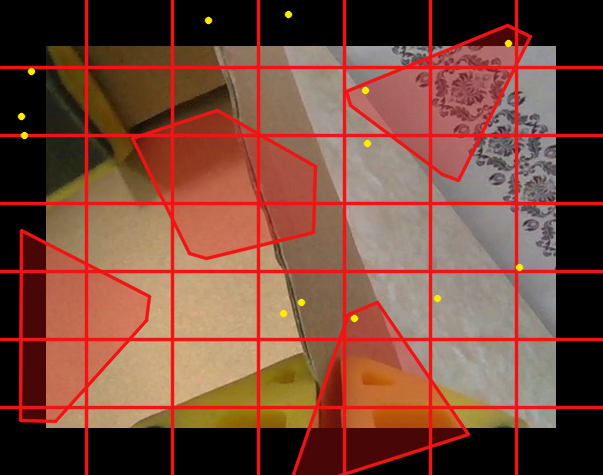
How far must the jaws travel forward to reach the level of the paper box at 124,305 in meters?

0.051

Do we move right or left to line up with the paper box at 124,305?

left

